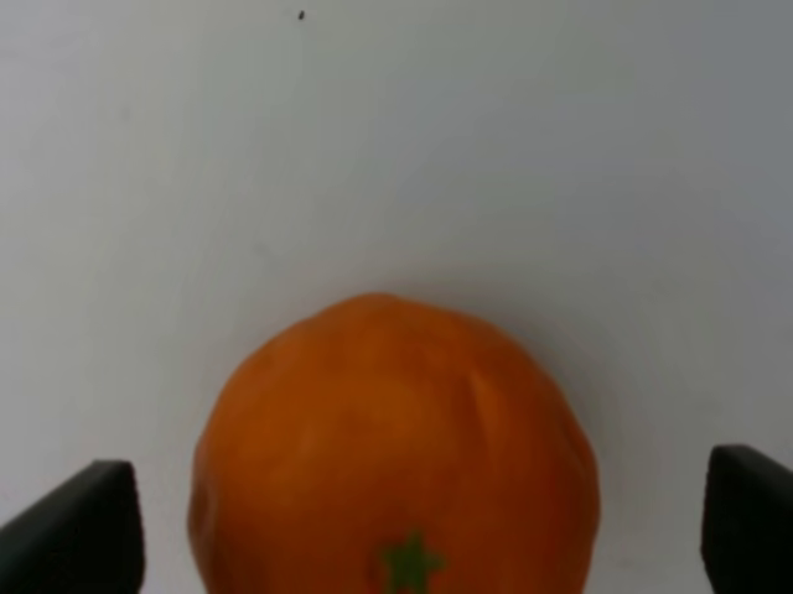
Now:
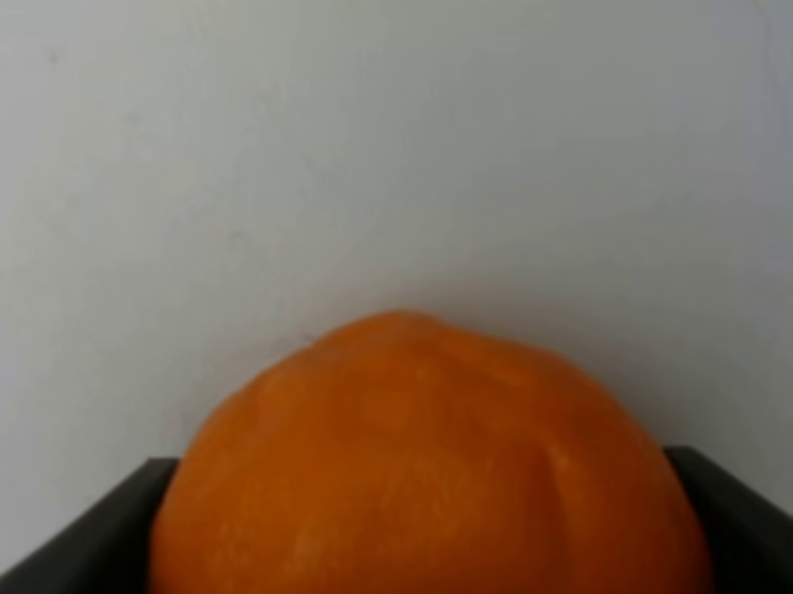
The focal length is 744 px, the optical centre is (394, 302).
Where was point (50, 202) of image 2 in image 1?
[115, 216]
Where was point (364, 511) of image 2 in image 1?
[353, 411]
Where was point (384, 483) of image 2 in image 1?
[366, 394]
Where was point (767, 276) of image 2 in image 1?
[661, 271]
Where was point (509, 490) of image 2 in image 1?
[450, 398]
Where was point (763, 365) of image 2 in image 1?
[661, 341]
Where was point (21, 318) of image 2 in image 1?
[90, 305]
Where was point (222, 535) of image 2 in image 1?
[256, 432]
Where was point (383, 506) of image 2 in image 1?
[365, 408]
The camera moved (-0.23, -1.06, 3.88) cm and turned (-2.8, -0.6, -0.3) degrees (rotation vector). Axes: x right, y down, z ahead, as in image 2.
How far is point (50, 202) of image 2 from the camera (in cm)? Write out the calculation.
Same point in image 1: (115, 216)
Lens distortion: small
Corrected for the turn = (115, 216) rotated by (2.8, 0.6, 0.3) degrees = (123, 178)
Disparity in x = 123 − 50 = 73 px
Pixels from centre = 123 − 394 = -271 px
Depth = (focal length × move right − pixels from centre × move ahead) ÷ disparity = (744 × (-0.23) − (-271) × 3.88) ÷ 73 = (-171.12 − (-1051.48)) ÷ 73 = 880.36 ÷ 73 = 12.1 cm
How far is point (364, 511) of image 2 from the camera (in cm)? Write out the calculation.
Same point in image 1: (353, 411)
Lens distortion: small
Corrected for the turn = (353, 411) rotated by (2.8, 0.6, 0.3) degrees = (361, 374)
Disparity in y = 374 − 511 = -137 px
Pixels from centre = 374 − 302 = 72 px
Depth = (focal length × move down − pixels from centre × move ahead) ÷ disparity = (744 × (-1.06) − 72 × 3.88) ÷ (-137) = (-788.64 − 279.36) ÷ (-137) = -1068 ÷ (-137) = 7.8 cm
